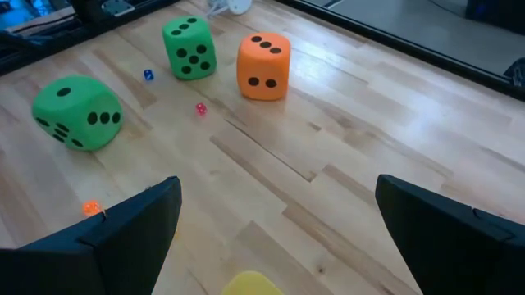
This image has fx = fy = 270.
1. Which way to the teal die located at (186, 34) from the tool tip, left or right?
left
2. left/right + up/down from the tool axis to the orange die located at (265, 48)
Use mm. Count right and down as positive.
[-6, -51]
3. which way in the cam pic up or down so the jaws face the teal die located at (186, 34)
up
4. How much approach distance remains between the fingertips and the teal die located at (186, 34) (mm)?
372
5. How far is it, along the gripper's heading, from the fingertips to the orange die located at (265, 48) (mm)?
332
